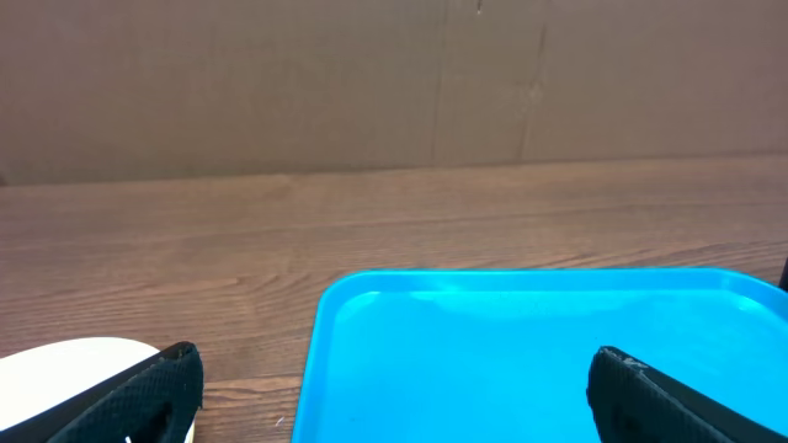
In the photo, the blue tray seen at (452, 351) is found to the right of the gripper.
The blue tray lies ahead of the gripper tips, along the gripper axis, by 6.4 inches.
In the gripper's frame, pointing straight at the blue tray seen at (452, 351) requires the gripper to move down.
